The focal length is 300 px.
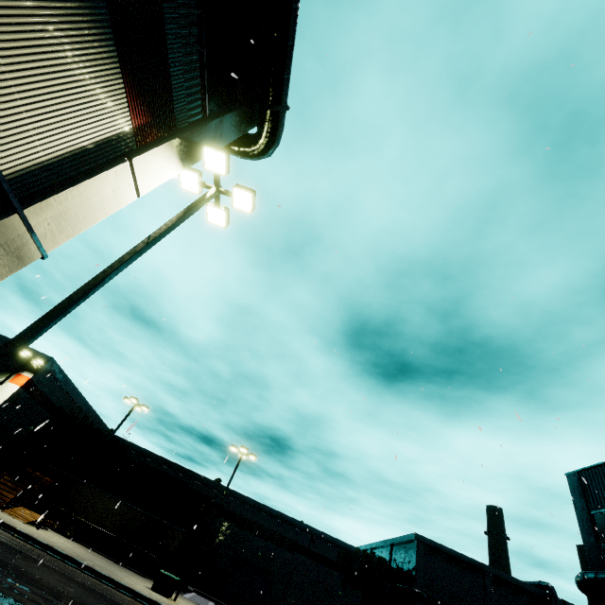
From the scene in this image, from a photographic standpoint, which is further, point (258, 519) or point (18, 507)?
point (258, 519)

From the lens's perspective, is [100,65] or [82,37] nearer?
[82,37]

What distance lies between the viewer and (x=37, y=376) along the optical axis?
29.5 metres

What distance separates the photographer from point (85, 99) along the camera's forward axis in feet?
17.8

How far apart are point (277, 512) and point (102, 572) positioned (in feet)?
102

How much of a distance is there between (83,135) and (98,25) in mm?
1793

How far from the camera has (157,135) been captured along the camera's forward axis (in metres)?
7.36

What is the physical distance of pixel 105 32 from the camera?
534 cm

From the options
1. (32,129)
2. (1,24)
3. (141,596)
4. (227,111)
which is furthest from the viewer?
(141,596)

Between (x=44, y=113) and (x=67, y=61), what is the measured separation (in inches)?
36.8

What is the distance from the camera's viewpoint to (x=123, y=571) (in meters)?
21.8

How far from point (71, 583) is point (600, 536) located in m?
28.6

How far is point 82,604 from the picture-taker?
1115 centimetres

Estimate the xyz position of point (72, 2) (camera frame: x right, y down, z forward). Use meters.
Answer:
(-3.58, -4.67, 4.70)

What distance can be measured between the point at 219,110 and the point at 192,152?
6.79 ft

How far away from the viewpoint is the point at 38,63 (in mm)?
4582

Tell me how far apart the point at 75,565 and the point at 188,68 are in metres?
24.4

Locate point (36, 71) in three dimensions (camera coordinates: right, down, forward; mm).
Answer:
(-4041, -3510, 4594)

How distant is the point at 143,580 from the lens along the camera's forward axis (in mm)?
21984

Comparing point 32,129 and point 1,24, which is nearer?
point 1,24

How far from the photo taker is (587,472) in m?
20.4

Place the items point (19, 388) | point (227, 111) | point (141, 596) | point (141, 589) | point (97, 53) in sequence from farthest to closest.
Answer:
1. point (19, 388)
2. point (141, 589)
3. point (141, 596)
4. point (227, 111)
5. point (97, 53)

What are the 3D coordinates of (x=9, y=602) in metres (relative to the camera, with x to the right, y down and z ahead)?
(-7.99, 8.19, 8.26)
